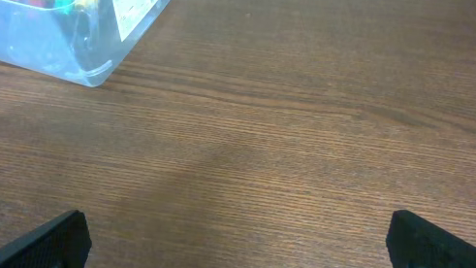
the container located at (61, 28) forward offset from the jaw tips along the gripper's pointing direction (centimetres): 13.3
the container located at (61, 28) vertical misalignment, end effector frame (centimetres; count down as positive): -3.5
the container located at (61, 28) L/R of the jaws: left
